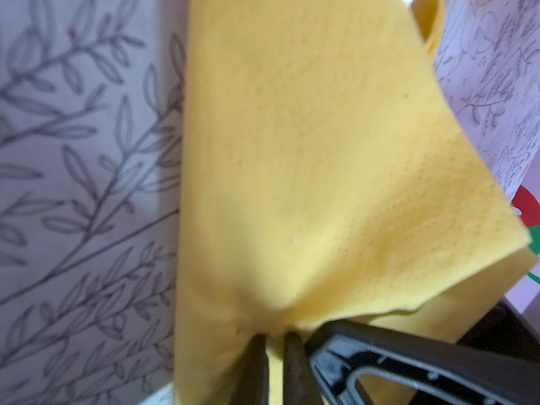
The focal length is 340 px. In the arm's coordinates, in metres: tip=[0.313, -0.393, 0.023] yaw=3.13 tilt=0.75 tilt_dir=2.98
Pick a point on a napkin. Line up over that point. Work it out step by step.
Napkin: at (346, 208)
Where the gripper would land: (249, 324)
Offset right in the picture ≈ 0.021 m
Offset up in the picture ≈ 0.040 m
Picture right, in the arm's axes = (cos(yaw), sin(yaw)) = (cos(3.13), sin(3.13)) = (-1.000, 0.012)
Picture up, in the arm's axes = (-sin(yaw), cos(yaw)) = (-0.012, -1.000)
Move = offset right · picture right + offset up · picture up = 0.021 · (-1.000, 0.012) + 0.040 · (-0.012, -1.000) = (-0.021, -0.040) m
New position = tip + move = (0.313, -0.393) + (-0.021, -0.040) = (0.292, -0.433) m
Length of the move = √((-0.021)² + (-0.040)²) = 0.045 m
Lined up before moving (within 0.02 m)? 0.045 ≥ 0.02, so no
